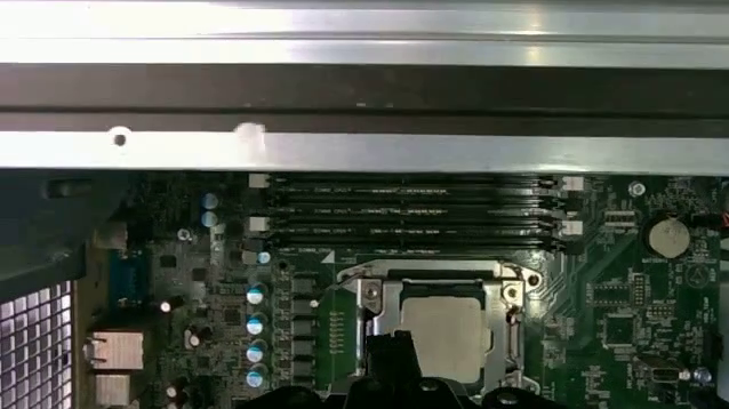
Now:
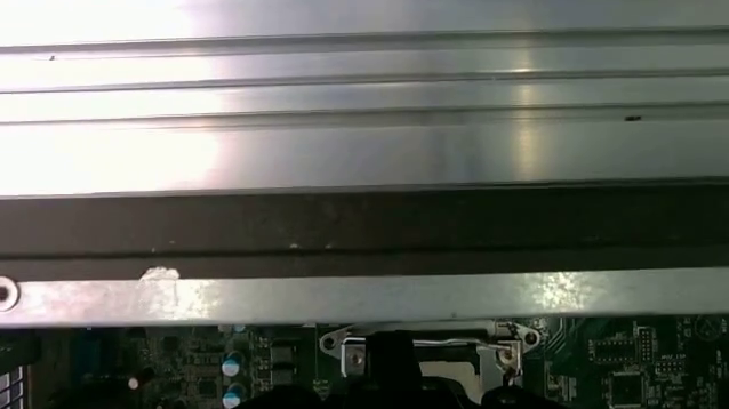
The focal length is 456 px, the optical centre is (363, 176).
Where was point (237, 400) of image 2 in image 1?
[260, 327]
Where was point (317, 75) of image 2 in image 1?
[340, 31]
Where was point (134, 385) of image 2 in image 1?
[166, 308]
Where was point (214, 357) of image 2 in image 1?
[238, 287]
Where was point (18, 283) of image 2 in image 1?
[134, 132]
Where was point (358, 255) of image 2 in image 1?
[412, 116]
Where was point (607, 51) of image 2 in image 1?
[616, 18]
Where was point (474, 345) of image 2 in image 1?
[481, 284]
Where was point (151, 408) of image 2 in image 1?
[180, 332]
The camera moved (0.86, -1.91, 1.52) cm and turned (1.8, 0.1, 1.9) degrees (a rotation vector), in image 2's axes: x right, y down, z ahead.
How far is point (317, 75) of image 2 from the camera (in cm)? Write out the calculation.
Same point in image 1: (340, 31)
Lens distortion: small
Corrected for the turn = (340, 31) rotated by (-1.8, -0.1, -1.9) degrees = (335, 47)
Disparity in y = 47 − 75 = -28 px
Pixels from centre = 47 − 176 = -129 px
Depth = (focal length × move down − pixels from centre × move ahead) / disparity = (456 × (-1.91) − (-129) × 1.52) / (-28) = (-870.96 − (-196.08)) / (-28) = -674.88 / (-28) = 24.1 cm
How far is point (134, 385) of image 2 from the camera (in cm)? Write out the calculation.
Same point in image 1: (166, 308)
Lens distortion: small
Corrected for the turn = (166, 308) rotated by (-1.8, -0.1, -1.9) degrees = (168, 330)
Disparity in y = 330 − 385 = -55 px
Pixels from centre = 330 − 176 = 154 px
Depth = (focal length × move down − pixels from centre × move ahead) / disparity = (456 × (-1.91) − 154 × 1.52) / (-55) = (-870.96 − 234.08) / (-55) = -1105.04 / (-55) = 20.1 cm
